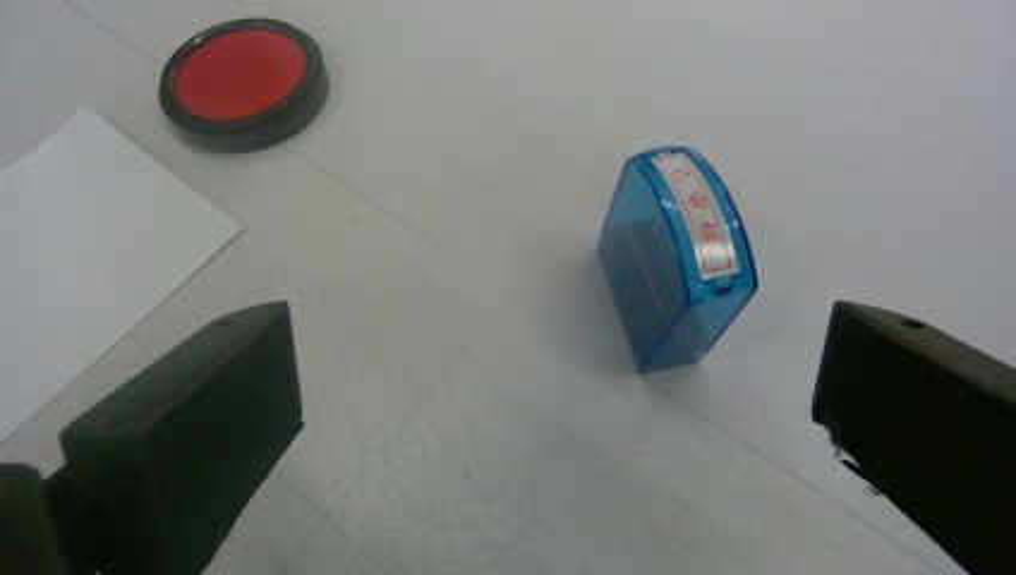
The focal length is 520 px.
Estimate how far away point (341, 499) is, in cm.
15.6
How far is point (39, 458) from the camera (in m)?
0.163
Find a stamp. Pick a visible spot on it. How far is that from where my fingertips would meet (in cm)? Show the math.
Where the fingertips would meet: pixel (548, 317), depth ≈ 11.2 cm
Stamp: pixel (679, 257), depth ≈ 12.7 cm
Ahead = object depth - fingertip depth = 12.7 - 11.2 = 1.5 cm
Right of the fingertips ≈ 3.3 cm
Down from the fingertips ≈ -1.4 cm
Straight-line distance = √(ahead² + right² + down²) = √(1.5² + 3.3² + (-1.4)²) = 3.9 cm
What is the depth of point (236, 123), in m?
0.208
